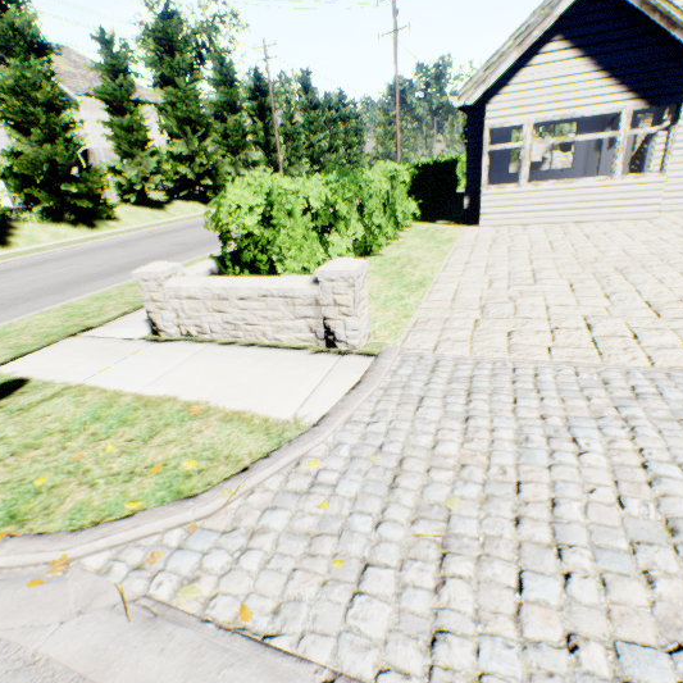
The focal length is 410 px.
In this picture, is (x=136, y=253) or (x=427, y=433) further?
(x=136, y=253)

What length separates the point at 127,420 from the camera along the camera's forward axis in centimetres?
345

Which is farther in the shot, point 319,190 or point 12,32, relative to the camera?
point 12,32

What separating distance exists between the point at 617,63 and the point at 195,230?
15.9m

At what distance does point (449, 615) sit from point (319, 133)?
53.3 m

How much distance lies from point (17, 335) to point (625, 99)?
1323cm

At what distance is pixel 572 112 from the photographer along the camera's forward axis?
10.3 meters

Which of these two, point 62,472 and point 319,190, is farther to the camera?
point 319,190

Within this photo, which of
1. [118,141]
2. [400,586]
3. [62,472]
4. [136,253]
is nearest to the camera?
[400,586]

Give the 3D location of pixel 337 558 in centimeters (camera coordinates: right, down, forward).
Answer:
(-2, 114, 212)

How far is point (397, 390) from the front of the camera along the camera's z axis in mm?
3645

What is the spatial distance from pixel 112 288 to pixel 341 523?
7.97 meters

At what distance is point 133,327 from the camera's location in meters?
5.88

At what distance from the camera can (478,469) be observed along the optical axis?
262 cm

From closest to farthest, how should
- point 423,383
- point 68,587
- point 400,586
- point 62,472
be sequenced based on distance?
point 400,586 → point 68,587 → point 62,472 → point 423,383

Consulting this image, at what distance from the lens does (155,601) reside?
197cm

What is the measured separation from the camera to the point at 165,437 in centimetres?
316

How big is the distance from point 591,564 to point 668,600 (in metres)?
0.29

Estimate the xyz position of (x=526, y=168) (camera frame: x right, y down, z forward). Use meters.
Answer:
(4.79, -4.49, 11.01)

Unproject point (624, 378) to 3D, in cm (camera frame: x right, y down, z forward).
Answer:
(244, 33, 361)

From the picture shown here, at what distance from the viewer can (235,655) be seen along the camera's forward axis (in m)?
1.72

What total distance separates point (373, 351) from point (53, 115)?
22.8 metres

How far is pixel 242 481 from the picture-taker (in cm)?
263
